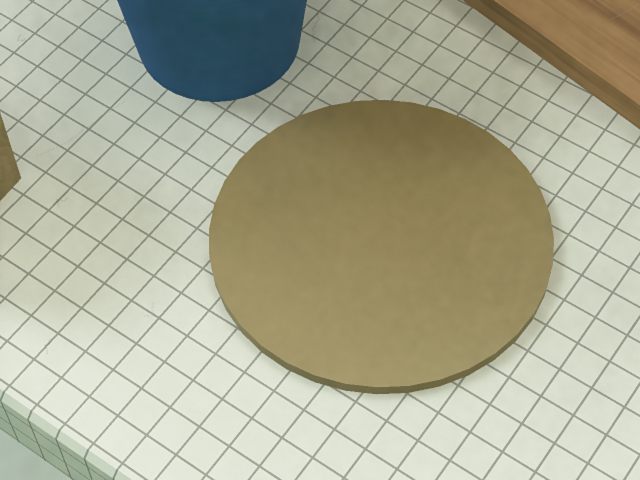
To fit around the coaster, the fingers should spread 10 cm.
